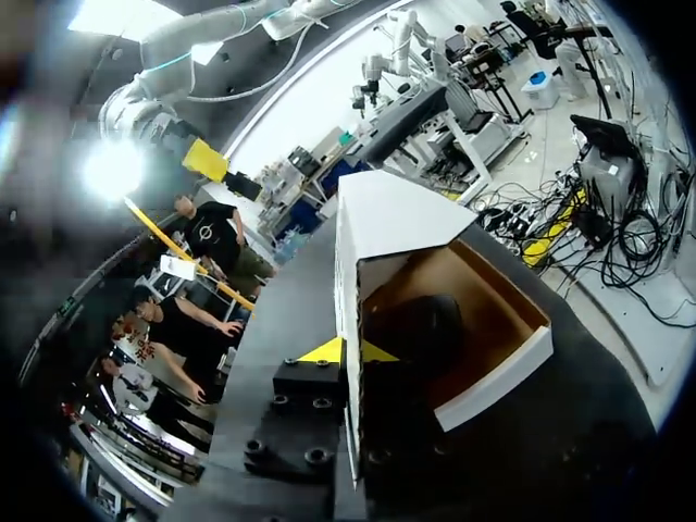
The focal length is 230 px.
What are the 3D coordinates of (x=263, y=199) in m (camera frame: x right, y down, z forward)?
(-1.963, -1.278, 4.877)

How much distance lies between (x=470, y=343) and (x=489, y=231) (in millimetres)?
1205

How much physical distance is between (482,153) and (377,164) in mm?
830

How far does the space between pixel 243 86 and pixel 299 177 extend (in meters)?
2.40

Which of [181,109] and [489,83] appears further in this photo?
[181,109]

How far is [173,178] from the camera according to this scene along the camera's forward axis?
137.29 inches

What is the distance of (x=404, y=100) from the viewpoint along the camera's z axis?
10.524 ft

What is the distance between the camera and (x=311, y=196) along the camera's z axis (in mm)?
4491

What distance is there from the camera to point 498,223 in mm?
1079

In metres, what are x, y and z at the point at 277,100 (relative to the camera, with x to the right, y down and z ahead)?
(-1.500, -3.231, 3.827)

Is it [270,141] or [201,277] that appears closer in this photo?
[201,277]

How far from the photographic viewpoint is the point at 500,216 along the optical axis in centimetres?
108.9

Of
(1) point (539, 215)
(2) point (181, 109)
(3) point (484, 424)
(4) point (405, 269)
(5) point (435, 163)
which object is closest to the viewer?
(3) point (484, 424)

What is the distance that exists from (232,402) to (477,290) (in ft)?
1.77

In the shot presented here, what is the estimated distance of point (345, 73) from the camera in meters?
3.61

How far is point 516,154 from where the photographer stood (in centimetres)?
129.3

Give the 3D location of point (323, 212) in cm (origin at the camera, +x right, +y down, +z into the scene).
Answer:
(-49.5, -80.9, 425.4)

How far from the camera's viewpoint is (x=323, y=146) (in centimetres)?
434.8

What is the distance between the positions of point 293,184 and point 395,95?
2808 millimetres

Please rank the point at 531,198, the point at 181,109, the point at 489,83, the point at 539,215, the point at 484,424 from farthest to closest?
the point at 181,109
the point at 489,83
the point at 531,198
the point at 539,215
the point at 484,424

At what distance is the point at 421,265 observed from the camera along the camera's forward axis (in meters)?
0.25

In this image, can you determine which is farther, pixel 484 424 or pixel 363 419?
pixel 484 424

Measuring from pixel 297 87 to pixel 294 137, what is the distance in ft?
3.72
